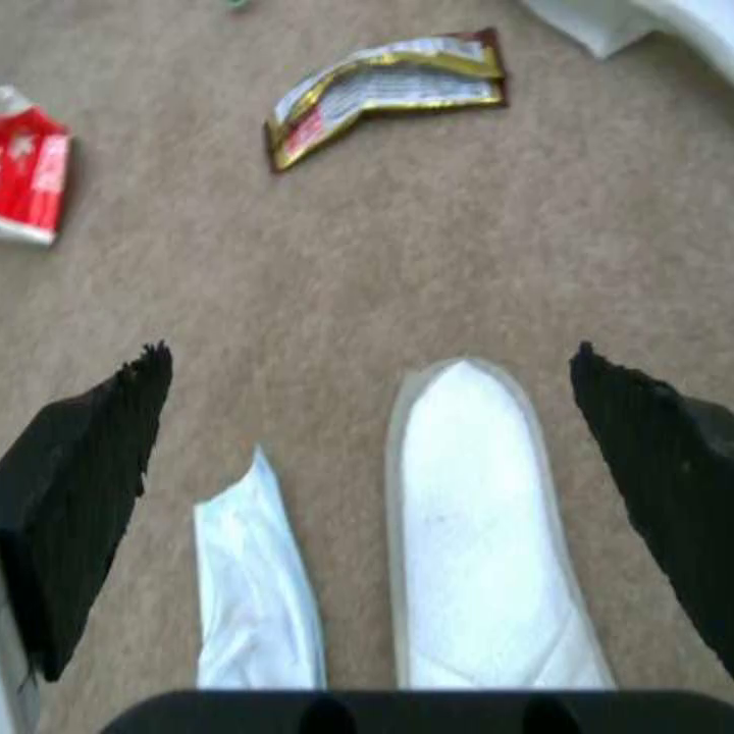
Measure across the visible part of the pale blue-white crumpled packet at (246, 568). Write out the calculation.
Physical size ≈ 5.6 cm
Endpoints: (197, 569), (305, 568)
Size in pixels = √((305 − 197)² + (569 − 568)²) = 108 px
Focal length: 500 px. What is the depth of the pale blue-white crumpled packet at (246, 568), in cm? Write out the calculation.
Depth = focal length × physical size ÷ size in pixels = 500 × 5.6 ÷ 108 = 25.9 cm
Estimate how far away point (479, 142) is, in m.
0.353
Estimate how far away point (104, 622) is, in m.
0.267
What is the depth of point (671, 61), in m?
0.355
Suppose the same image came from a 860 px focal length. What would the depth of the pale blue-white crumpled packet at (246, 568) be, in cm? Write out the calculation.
Depth = focal length × physical size ÷ size in pixels = 860 × 5.6 ÷ 108 = 44.6 cm
